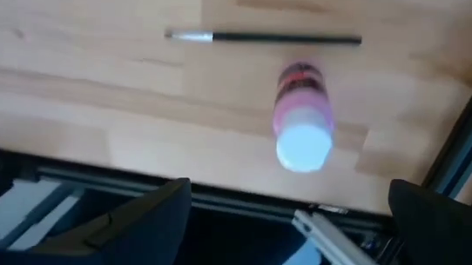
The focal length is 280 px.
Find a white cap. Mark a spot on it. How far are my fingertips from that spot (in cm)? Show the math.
Where the fingertips would meet: pixel (294, 190), depth ≈ 10.9 cm
White cap: pixel (304, 143), depth ≈ 13.2 cm
Ahead = object depth − fingertip depth = 13.2 − 10.9 = 2.3 cm
Right of the fingertips ≈ 0.7 cm
Down from the fingertips ≈ -1.8 cm
Total distance = √(ahead² + right² + down²) = √(2.3² + 0.7² + (-1.8)²) = 3.0 cm
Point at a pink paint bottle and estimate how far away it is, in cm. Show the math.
Pixel: (304, 122)
Edges: (273, 121), (331, 113)
Size in pixels = √((331 − 273)² + (121 − 113)²) = 59 px
True size ≈ 3.0 cm
Distance from the camera = focal length × true size / size in pixels = 280 × 3.0 / 59 = 14.2 cm
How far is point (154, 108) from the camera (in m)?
0.243
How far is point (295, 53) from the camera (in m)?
0.208
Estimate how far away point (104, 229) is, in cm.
6.5
